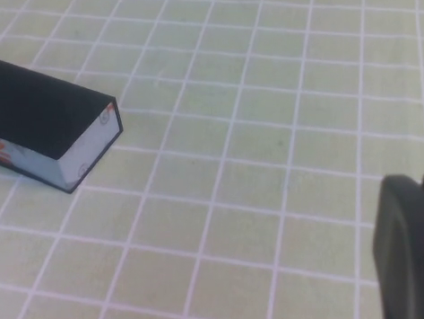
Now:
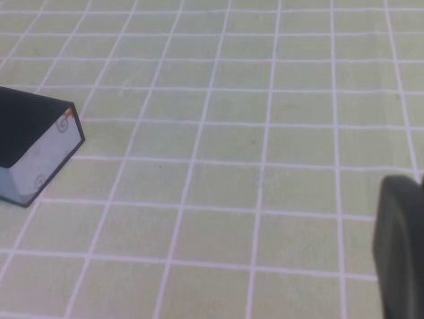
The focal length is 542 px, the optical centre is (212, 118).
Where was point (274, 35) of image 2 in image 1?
[305, 32]
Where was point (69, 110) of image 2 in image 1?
[111, 104]
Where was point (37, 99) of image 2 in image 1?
[81, 91]
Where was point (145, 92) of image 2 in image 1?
[179, 84]
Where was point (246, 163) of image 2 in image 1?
[273, 165]
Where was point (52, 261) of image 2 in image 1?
[94, 247]
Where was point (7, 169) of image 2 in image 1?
[55, 160]
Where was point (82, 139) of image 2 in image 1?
[120, 130]
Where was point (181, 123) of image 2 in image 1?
[213, 119]
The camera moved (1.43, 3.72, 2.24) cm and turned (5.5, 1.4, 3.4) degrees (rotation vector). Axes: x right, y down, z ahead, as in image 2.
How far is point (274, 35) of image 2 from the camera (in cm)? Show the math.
Match in image 1: (305, 32)
Lens distortion: small
With the camera's turn undone = (305, 32) rotated by (-5.5, -1.4, -3.4) degrees = (287, 80)
Parallax in y = 80 − 35 = 45 px
Pixels from centre = 80 − 118 = -38 px
Depth = (focal length × move down − pixels from centre × move ahead) ÷ parallax = (542 × 3.72 − (-38) × 2.24) ÷ 45 = (2016.24 − (-85.12)) ÷ 45 = 2101.36 ÷ 45 = 46.7 cm
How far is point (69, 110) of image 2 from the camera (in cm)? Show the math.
Match in image 1: (111, 104)
Lens distortion: small
With the camera's turn undone = (111, 104) rotated by (-5.5, -1.4, -3.4) degrees = (98, 163)
Parallax in y = 163 − 110 = 53 px
Pixels from centre = 163 − 118 = 45 px
Depth = (focal length × move down − pixels from centre × move ahead) ÷ parallax = (542 × 3.72 − 45 × 2.24) ÷ 53 = (2016.24 − 100.8) ÷ 53 = 1915.44 ÷ 53 = 36.1 cm
